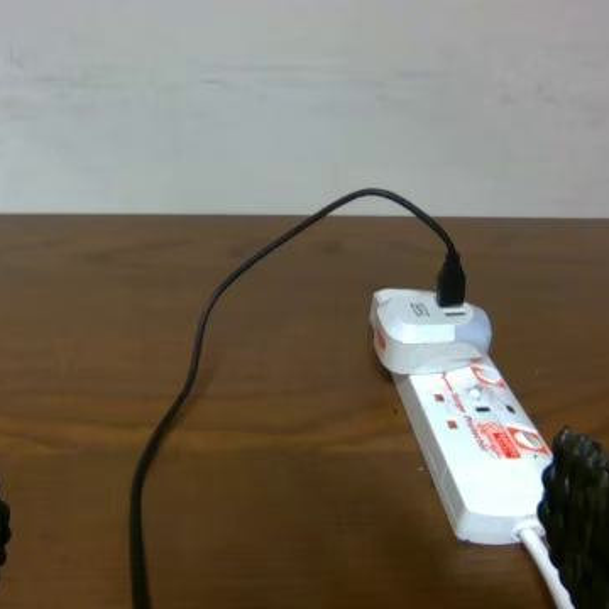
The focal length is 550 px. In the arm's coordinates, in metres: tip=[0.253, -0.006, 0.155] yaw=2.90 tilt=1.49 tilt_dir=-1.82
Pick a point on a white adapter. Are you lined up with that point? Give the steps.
White adapter: pixel (428, 327)
Spot straight below the gripper: below the picture
Error right in the picture ≈ 0.101 m
Error up in the picture ≈ 0.216 m
Picture right, in the arm's axes = (cos(yaw), sin(yaw)) = (cos(2.90), sin(2.90)) = (-0.971, 0.239)
Picture up, in the arm's axes = (-sin(yaw), cos(yaw)) = (-0.239, -0.971)
Move = error right × picture right + error up × picture up = 0.101 × (-0.971, 0.239) + 0.216 × (-0.239, -0.971) = (-0.150, -0.186) m
Target = tip + move = (0.253, -0.006) + (-0.150, -0.186) = (0.103, -0.192) m
Length of the move = √((-0.150)² + (-0.186)²) = 0.239 m
Lined up (within 0.02 m)? 0.239 ≥ 0.02, so no
